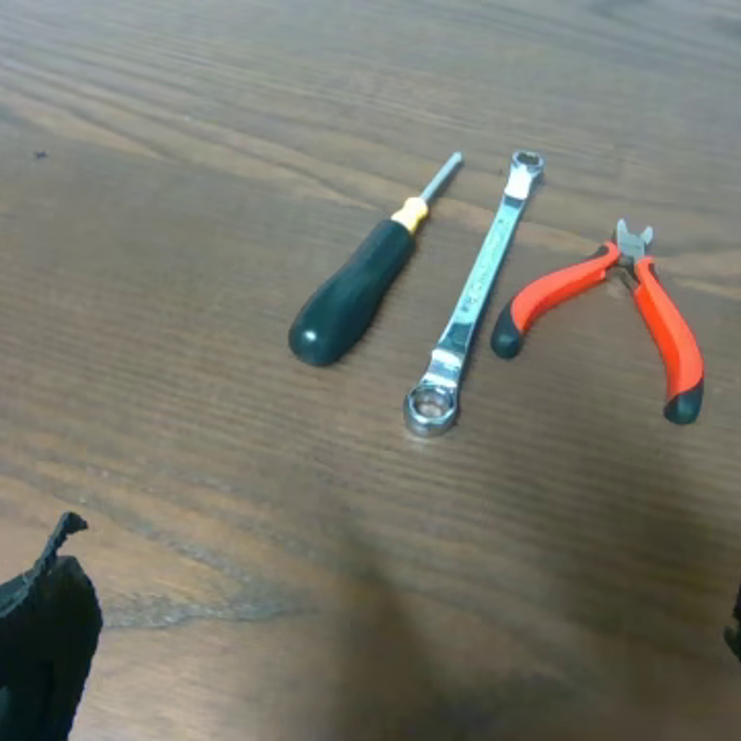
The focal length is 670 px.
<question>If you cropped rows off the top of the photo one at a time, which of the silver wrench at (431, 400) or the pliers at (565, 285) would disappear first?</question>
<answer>the pliers</answer>
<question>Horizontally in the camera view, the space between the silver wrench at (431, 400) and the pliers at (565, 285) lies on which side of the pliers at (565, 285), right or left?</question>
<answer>left</answer>
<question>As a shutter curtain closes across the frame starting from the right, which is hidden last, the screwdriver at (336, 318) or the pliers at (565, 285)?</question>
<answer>the screwdriver</answer>
